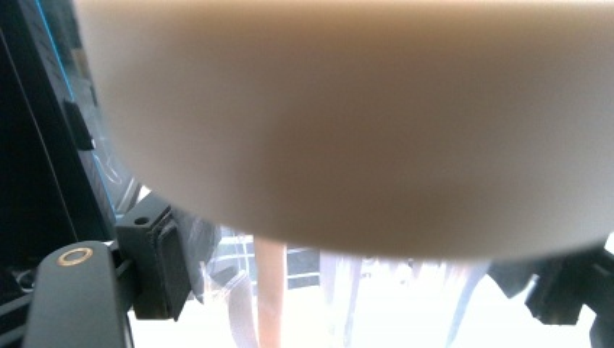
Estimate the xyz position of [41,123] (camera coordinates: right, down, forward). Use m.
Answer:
(-0.826, -0.156, 0.967)

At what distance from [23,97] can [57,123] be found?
0.375 feet

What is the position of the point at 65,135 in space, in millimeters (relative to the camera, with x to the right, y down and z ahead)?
(-791, -127, 1022)

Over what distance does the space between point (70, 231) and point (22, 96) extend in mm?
482

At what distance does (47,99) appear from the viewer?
0.96 meters

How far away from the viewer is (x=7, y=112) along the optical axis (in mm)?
893

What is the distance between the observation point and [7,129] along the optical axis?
0.91 meters

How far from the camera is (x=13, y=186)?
38.80 inches

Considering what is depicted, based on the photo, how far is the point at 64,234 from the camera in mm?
1114

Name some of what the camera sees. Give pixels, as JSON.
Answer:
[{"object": "cup", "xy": [348, 123]}]

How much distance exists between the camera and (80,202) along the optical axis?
1.12 meters

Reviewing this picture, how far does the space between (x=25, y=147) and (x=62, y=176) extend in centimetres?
14.5

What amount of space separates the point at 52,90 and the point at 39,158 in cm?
21.7

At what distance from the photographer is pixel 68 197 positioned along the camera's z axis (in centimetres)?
109.0

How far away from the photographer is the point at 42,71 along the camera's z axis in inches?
36.77
